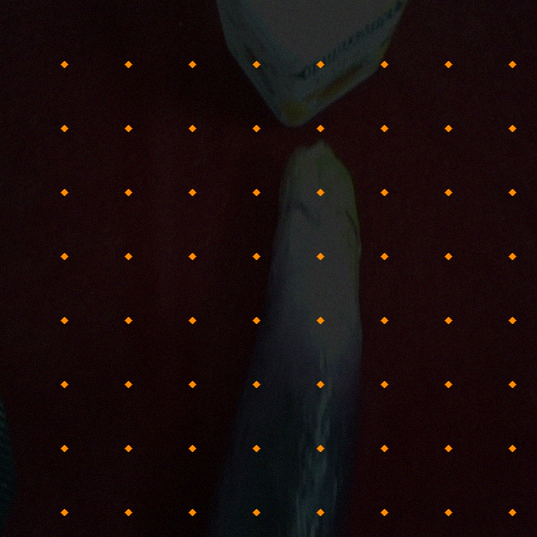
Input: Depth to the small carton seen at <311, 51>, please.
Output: The camera is 169 mm from the small carton seen at <311, 51>.
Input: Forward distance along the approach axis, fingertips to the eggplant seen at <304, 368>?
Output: 75 mm in the pointing direction.
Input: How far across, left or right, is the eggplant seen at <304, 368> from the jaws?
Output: It comes to 8 mm right.
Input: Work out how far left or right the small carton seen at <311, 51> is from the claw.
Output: Just about 8 mm right.
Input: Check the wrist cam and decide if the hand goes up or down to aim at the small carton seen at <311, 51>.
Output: Go up.
